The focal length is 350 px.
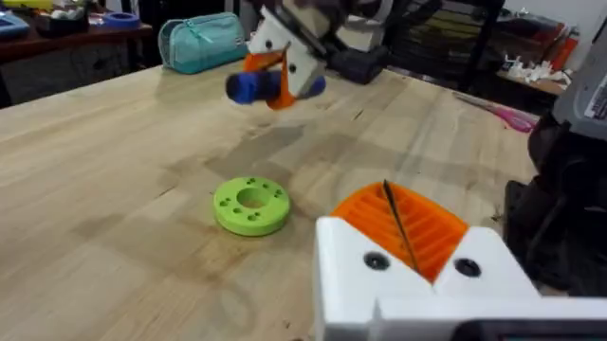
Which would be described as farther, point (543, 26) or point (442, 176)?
point (543, 26)

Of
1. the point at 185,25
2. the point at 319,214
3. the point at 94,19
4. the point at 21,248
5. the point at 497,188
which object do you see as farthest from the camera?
the point at 94,19

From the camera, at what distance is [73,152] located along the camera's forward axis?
1.512 feet

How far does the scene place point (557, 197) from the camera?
379 millimetres

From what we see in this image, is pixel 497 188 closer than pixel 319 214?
No

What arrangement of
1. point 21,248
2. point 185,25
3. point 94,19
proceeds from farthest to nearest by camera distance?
1. point 94,19
2. point 185,25
3. point 21,248

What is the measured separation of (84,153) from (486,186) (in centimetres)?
58.6

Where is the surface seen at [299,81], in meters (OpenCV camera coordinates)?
(-0.002, -0.114, 0.426)

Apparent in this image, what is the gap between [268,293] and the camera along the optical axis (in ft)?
1.078

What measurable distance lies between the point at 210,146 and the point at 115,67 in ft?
6.488

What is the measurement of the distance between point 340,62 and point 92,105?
0.547 metres

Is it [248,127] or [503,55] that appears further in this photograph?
[503,55]

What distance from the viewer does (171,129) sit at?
54.1 centimetres

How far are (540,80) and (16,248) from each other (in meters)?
1.998

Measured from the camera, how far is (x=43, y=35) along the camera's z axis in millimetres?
1074

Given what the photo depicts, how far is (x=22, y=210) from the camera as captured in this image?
14.44 inches

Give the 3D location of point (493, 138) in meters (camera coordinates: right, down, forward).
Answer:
(0.386, -0.071, 0.691)

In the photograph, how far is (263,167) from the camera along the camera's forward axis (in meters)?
0.496

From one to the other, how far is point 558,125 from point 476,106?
504 millimetres

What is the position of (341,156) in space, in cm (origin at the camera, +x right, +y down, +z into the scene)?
(6.6, -2.7, 55.0)

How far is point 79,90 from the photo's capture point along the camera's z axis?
1.981 ft

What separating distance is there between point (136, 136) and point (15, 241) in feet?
0.711

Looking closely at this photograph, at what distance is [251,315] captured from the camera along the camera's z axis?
0.307 metres
